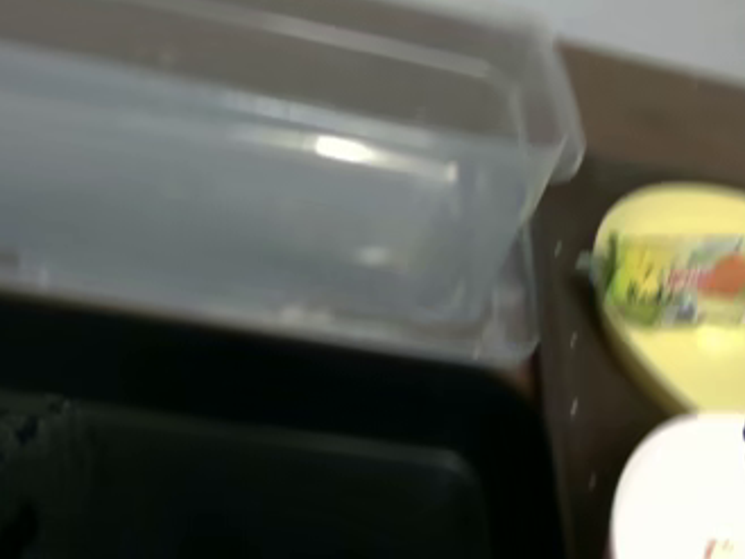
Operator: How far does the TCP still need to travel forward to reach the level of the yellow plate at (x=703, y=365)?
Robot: 7.3 inches or so.
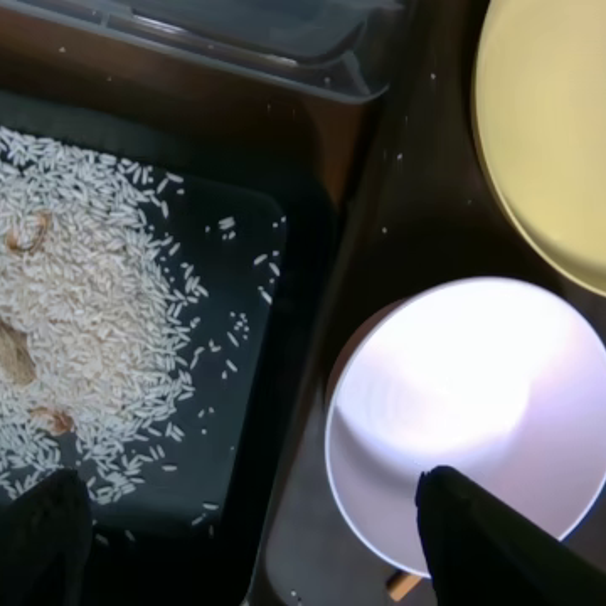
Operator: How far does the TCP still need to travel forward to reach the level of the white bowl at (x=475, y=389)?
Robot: 5.4 inches or so.
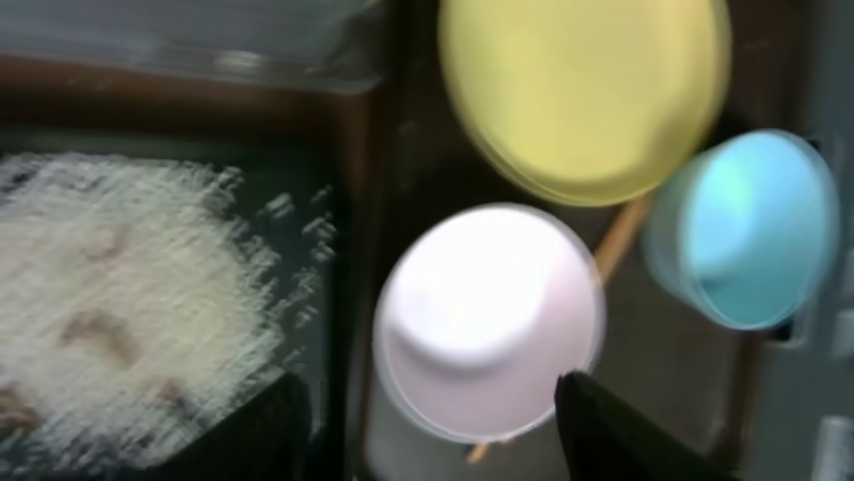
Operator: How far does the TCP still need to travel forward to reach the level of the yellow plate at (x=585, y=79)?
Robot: 8.5 inches or so.
